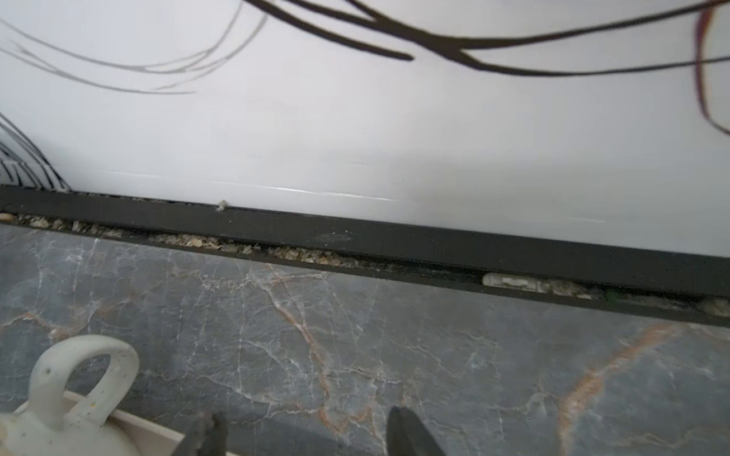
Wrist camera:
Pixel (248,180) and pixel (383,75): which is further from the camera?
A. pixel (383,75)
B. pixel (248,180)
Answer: B
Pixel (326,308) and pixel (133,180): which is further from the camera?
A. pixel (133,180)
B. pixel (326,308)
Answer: A
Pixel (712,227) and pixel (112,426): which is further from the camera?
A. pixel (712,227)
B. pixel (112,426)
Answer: A
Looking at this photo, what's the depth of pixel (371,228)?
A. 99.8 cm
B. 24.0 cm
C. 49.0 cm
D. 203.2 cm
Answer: B
